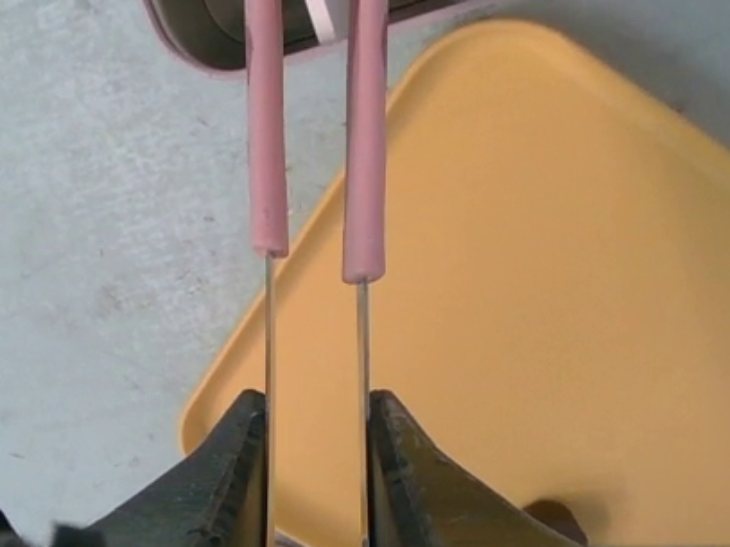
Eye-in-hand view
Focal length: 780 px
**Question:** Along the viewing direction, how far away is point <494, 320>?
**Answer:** 28.7 centimeters

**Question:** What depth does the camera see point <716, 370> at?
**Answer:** 28.7 centimeters

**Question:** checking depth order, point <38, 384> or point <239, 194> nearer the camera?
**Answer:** point <239, 194>

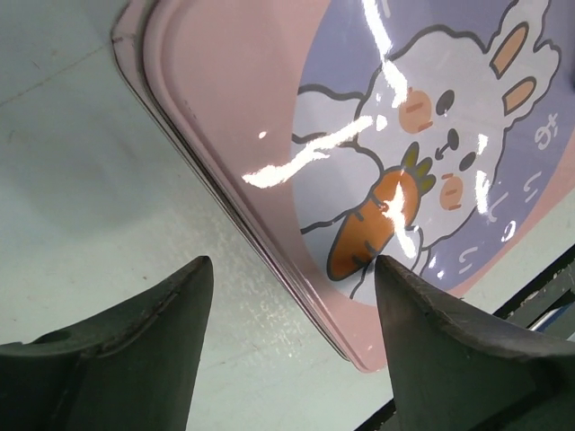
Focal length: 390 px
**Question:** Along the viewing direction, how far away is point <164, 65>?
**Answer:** 9.1 centimeters

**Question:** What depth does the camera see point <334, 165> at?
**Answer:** 12.4 centimeters

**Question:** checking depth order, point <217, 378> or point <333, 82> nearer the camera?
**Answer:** point <333, 82>

